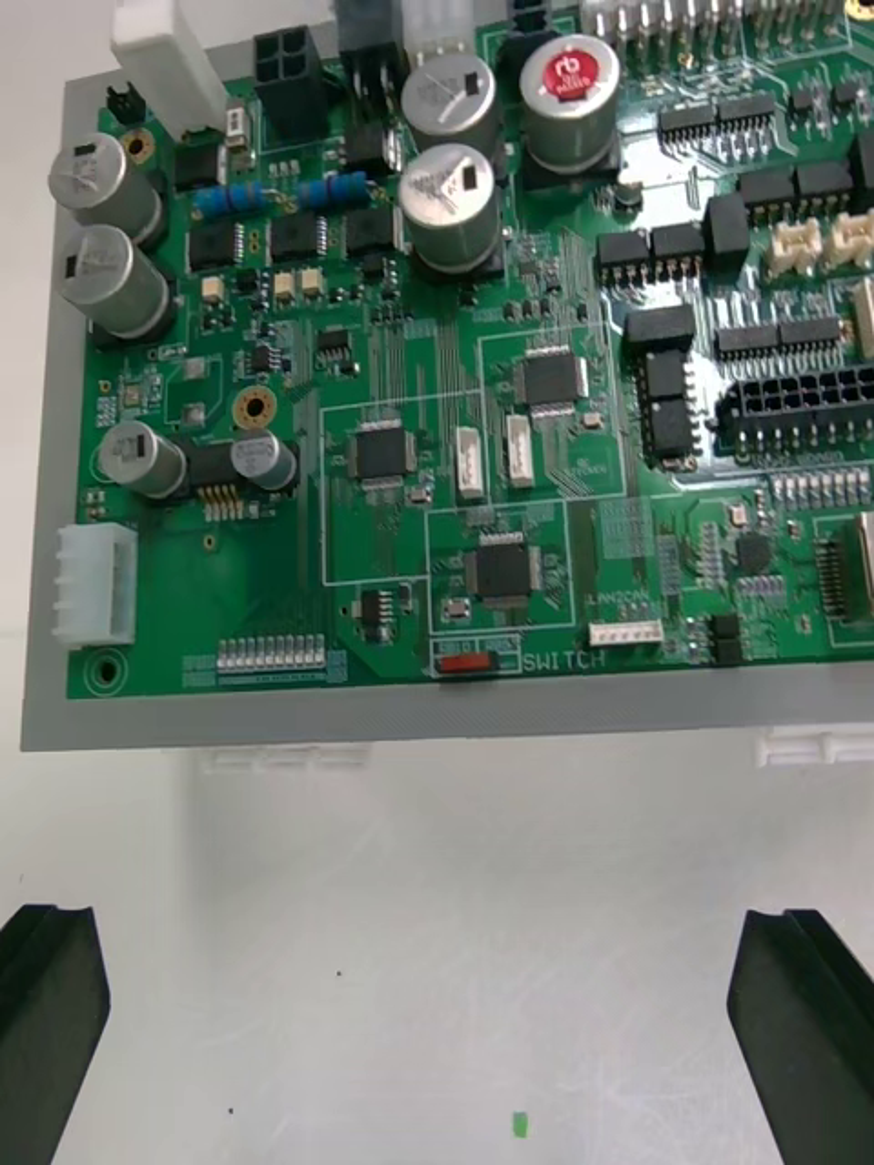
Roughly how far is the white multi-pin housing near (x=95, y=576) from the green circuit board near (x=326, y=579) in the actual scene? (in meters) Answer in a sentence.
The distance from the white multi-pin housing near (x=95, y=576) to the green circuit board near (x=326, y=579) is 0.044 meters.
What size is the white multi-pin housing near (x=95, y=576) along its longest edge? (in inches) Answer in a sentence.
In the real world, the longest dimension of the white multi-pin housing near (x=95, y=576) is about 0.9 inches.
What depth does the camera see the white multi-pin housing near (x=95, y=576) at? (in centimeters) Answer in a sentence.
Relative to the camera, the white multi-pin housing near (x=95, y=576) sits at a depth of 13.7 centimeters.
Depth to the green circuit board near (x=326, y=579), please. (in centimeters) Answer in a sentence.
In this image, the depth of the green circuit board near (x=326, y=579) is roughly 13.7 centimeters.
